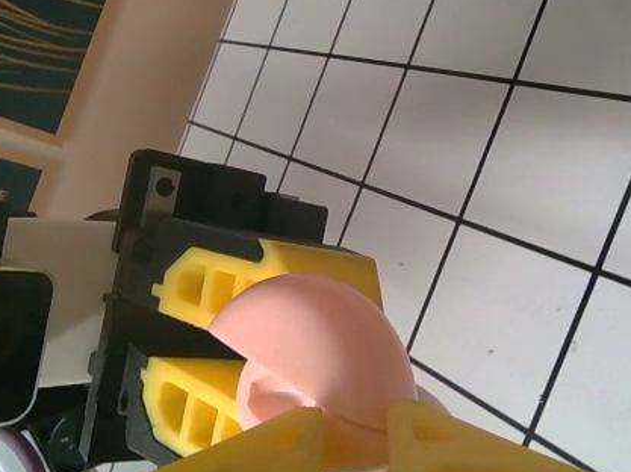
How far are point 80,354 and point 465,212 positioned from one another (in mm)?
280

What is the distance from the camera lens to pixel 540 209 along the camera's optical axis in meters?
0.361

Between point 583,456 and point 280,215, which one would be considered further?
point 583,456

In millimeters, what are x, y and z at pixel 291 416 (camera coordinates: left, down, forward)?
(3, 26, 86)

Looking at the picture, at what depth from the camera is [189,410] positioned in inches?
5.98

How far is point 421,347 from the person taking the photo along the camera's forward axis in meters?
0.404

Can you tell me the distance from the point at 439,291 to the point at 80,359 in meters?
0.266

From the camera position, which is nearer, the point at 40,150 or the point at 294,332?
the point at 294,332

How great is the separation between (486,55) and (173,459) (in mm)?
357

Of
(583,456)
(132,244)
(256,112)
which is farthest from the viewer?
(256,112)

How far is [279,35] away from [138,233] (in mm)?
476

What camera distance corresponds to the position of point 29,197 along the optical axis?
2.284 ft

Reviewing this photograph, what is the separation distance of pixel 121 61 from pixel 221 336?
0.669 m

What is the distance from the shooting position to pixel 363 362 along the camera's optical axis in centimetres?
9.6

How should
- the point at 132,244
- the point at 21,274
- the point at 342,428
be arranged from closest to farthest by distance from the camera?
the point at 342,428
the point at 21,274
the point at 132,244

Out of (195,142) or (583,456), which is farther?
(195,142)

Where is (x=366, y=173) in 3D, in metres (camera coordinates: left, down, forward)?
(-0.041, -0.050, 0.476)

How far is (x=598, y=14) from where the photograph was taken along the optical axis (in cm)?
36.0

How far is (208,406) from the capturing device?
0.492ft

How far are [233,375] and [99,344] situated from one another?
0.050 metres

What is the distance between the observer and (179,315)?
0.519 ft

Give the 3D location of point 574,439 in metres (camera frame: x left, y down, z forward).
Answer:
(-0.141, 0.110, 0.320)

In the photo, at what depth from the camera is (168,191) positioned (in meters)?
0.191
